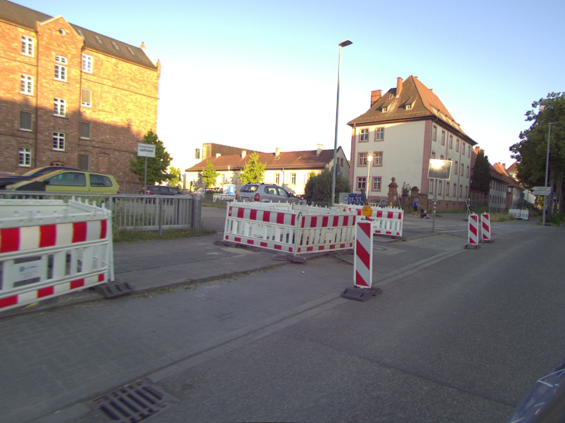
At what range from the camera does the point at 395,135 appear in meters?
46.6

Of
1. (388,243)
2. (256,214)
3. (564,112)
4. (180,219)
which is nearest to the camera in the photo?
(256,214)

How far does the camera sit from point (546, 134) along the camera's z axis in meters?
35.2

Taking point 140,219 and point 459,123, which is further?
point 459,123

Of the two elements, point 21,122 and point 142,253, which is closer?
point 142,253

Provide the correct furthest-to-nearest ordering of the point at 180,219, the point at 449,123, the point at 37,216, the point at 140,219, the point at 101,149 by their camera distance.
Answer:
the point at 449,123 > the point at 101,149 > the point at 180,219 > the point at 140,219 > the point at 37,216

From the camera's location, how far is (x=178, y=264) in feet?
21.9

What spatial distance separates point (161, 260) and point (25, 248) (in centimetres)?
319

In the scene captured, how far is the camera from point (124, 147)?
45.1 metres

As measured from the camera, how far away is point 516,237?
56.2ft

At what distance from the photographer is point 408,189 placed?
132 feet

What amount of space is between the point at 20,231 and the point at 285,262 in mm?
5050

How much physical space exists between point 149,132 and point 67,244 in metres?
39.7

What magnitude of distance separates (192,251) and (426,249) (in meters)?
7.40

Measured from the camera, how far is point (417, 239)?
14.1 metres

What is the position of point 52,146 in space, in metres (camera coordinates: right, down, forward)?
(-25.90, -7.04, 38.28)

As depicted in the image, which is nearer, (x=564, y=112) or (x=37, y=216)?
(x=37, y=216)

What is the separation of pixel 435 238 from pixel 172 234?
1082 centimetres

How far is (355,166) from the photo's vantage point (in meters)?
50.3

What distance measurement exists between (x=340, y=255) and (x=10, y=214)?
6.81 metres

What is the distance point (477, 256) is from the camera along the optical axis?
1061 centimetres

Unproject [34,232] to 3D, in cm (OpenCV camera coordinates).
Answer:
(-277, 23, 379)

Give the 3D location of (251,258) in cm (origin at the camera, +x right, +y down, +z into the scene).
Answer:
(-69, 100, 766)
